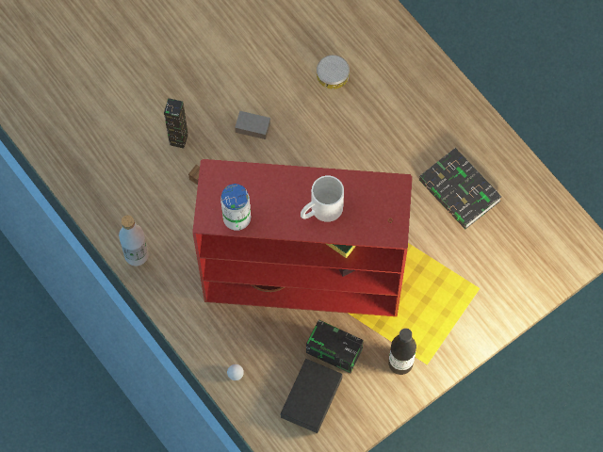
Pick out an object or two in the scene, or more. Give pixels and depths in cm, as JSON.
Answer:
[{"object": "block", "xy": [252, 124], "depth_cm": 448.4}, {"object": "bottle", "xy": [402, 352], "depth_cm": 413.3}]

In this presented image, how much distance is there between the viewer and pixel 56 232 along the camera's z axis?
13.474 ft

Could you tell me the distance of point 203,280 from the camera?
164.98 inches

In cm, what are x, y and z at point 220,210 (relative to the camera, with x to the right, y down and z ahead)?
(-17.8, -3.4, 391.2)

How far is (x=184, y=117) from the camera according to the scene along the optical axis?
438.9 centimetres

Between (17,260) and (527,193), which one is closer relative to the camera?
(527,193)

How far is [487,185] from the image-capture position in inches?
174.11

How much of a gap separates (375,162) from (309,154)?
0.552 ft

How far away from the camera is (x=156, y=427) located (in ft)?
16.242

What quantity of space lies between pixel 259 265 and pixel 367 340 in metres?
0.338

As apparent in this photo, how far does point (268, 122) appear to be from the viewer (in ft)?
14.716

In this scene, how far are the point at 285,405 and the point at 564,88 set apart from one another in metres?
1.787

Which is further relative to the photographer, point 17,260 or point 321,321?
point 17,260

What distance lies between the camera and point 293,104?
453.8cm

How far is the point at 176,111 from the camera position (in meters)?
4.311

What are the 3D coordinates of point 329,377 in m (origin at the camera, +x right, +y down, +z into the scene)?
(0.067, 0.362, 4.234)

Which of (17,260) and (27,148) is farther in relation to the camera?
(17,260)

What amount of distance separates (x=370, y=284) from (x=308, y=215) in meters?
0.381
